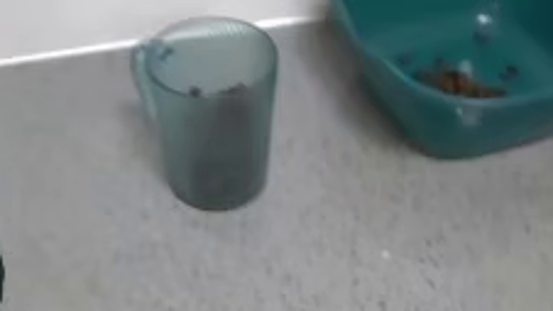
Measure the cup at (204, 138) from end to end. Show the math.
Actual size ≈ 12.9 cm
Endpoints: (204, 18), (204, 209)
Size in the image = 209 − 18 = 191 px
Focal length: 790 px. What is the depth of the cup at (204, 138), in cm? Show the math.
Distance = focal length × actual size / size in the image = 790 × 12.9 / 191 = 53.4 cm
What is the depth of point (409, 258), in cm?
52.9
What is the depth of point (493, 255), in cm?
52.8
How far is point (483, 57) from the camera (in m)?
0.656
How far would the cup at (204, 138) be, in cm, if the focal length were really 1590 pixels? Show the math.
Distance = focal length × actual size / size in the image = 1590 × 12.9 / 191 = 107.4 cm
